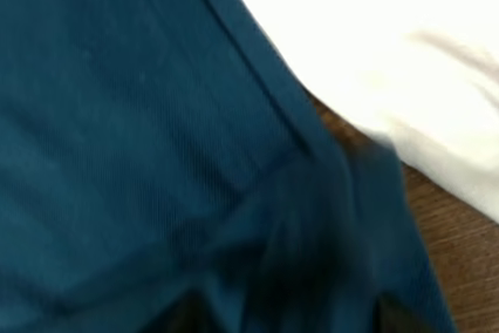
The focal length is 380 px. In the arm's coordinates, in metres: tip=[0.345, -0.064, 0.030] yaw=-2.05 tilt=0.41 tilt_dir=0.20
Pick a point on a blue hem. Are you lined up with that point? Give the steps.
Blue hem: pixel (309, 252)
Going straight down, the gripper lands at: (320, 261)
Offset right in the picture ≈ -0.004 m
Offset up in the picture ≈ 0.003 m
Picture right, in the arm's axes = (cos(yaw), sin(yaw)) = (cos(-2.05), sin(-2.05)) = (-0.461, -0.887)
Picture up, in the arm's axes = (-sin(yaw), cos(yaw)) = (0.887, -0.461)
Move = offset right × picture right + offset up × picture up = -0.004 × (-0.461, -0.887) + 0.003 × (0.887, -0.461) = (0.005, 0.002) m
Goal = tip + move = (0.345, -0.064) + (0.005, 0.002) = (0.350, -0.062) m
Distance to move = √(0.005² + 0.002²) = 0.005 m
Lined up (within 0.02 m)? 0.005 < 0.02, so yes
